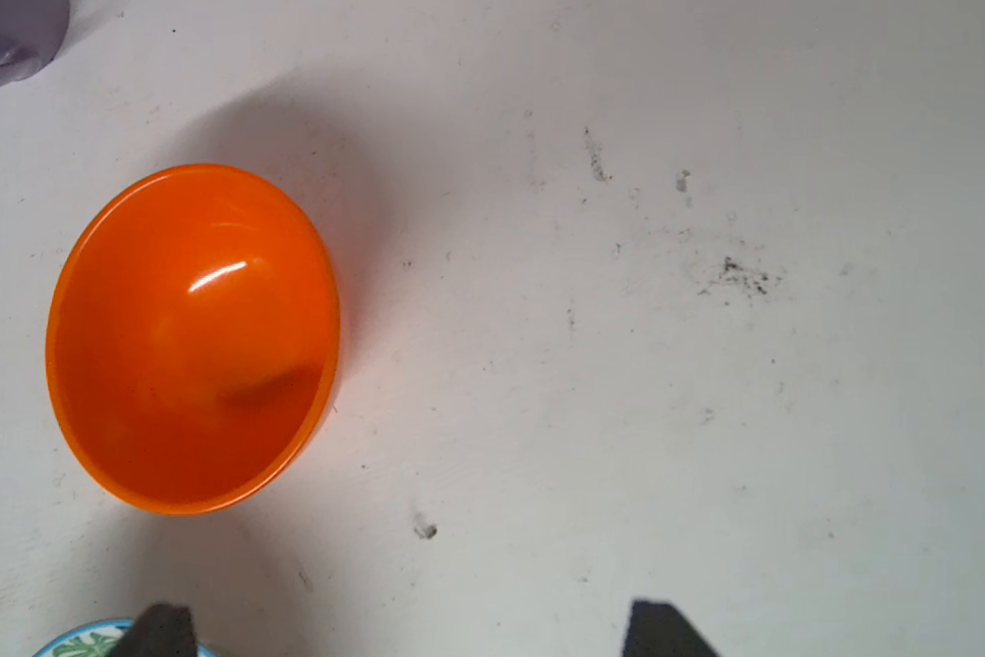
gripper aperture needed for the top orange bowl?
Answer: about 10.5 cm
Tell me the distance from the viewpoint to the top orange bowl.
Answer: about 27.5 cm
